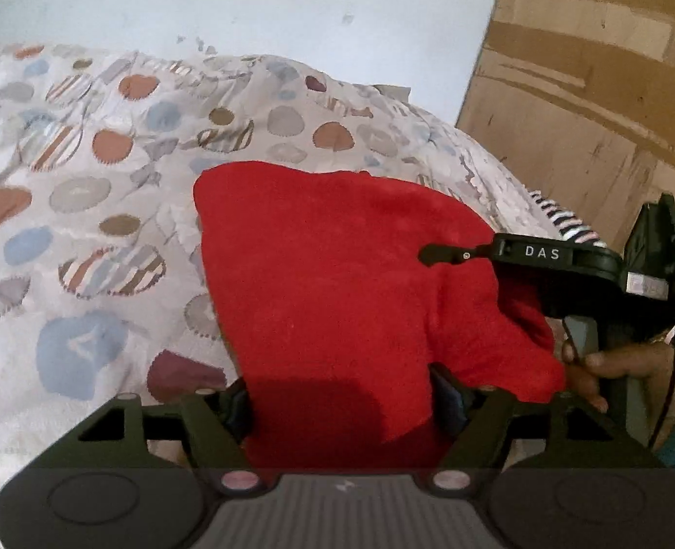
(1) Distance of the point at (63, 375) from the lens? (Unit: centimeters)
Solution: Looks like 14.9 centimeters.
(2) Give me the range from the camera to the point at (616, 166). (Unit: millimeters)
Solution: 755 millimeters from the camera.
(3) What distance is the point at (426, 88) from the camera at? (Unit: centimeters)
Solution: I'd say 137.1 centimeters.
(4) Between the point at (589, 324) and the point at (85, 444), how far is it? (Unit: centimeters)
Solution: It comes to 27.2 centimeters.
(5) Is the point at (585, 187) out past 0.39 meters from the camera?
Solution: yes
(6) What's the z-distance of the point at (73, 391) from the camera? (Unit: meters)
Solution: It's 0.147 meters away.
